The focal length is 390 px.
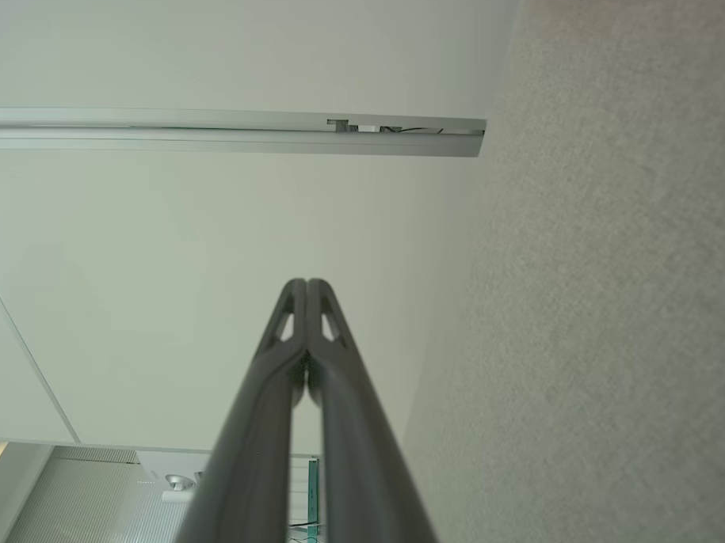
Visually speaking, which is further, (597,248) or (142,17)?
(142,17)

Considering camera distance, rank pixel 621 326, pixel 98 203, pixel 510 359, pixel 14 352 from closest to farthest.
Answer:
pixel 621 326 → pixel 510 359 → pixel 98 203 → pixel 14 352

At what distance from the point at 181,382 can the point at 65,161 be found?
0.62 metres

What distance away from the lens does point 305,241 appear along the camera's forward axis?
2.564 ft

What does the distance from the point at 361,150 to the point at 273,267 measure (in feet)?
0.99

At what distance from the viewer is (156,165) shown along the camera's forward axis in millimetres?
667

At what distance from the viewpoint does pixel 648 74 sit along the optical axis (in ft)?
0.61

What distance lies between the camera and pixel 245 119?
2.096 feet

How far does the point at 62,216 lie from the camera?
2.309 ft

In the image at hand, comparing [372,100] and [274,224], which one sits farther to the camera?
[274,224]

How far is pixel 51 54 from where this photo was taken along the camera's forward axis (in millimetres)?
549

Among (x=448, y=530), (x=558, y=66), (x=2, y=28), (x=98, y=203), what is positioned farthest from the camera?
(x=98, y=203)

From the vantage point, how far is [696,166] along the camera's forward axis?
0.16m

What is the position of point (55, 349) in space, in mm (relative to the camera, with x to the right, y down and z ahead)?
(-781, 200, 897)

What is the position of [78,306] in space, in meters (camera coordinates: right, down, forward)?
(-0.660, 0.082, 0.832)

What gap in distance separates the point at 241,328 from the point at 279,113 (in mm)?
506

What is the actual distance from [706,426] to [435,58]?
598 millimetres

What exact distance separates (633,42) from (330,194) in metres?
0.57

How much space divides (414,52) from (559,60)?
1.333 feet

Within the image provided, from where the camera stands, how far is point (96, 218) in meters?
0.71

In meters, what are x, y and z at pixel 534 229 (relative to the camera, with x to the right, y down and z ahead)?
(0.113, -0.028, 0.274)

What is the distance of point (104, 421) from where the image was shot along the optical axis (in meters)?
1.08

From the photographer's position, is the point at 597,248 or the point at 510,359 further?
the point at 510,359
